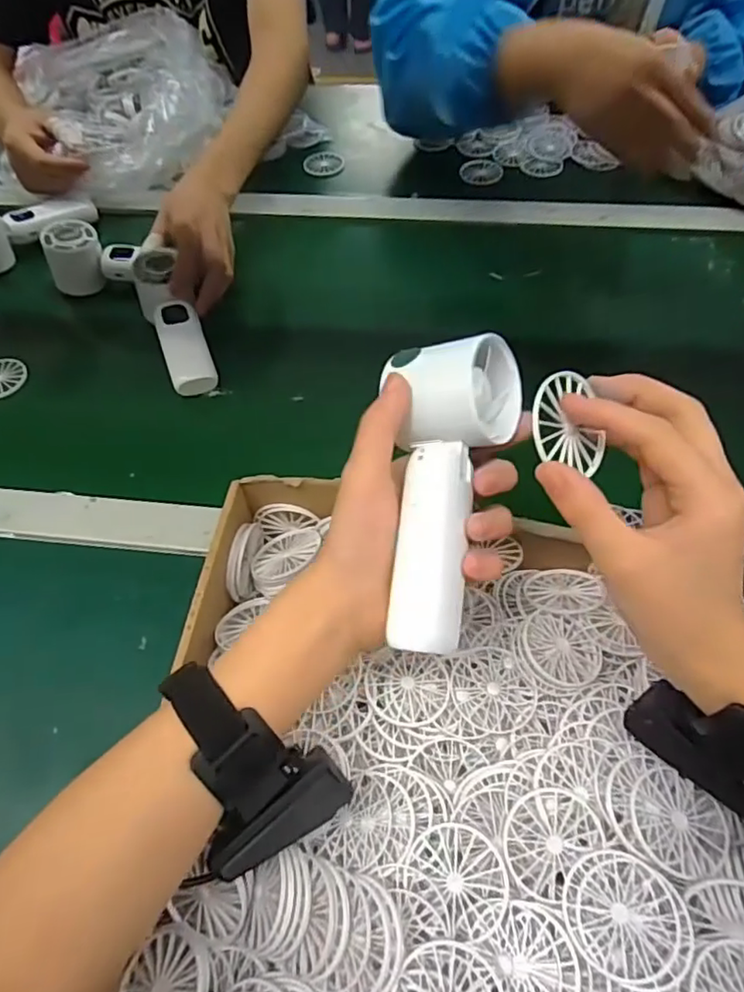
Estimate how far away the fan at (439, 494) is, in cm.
28.9
